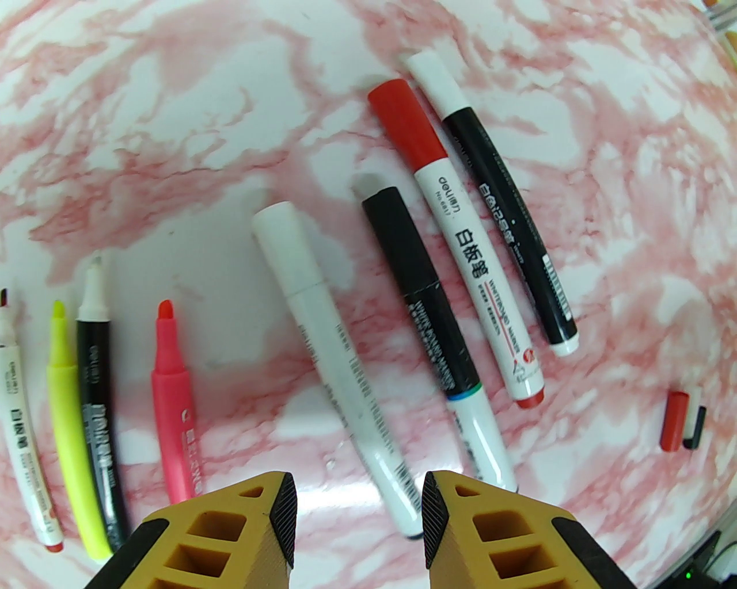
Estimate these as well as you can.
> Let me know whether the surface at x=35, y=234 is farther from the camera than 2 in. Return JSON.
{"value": true}
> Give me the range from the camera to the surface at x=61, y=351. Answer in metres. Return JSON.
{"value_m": 0.117}
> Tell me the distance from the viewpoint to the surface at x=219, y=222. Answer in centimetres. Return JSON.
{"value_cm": 13.8}
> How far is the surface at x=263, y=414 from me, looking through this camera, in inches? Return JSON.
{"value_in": 5.5}
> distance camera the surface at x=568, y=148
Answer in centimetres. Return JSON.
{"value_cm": 16.5}
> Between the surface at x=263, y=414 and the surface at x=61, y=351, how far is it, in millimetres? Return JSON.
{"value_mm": 87}
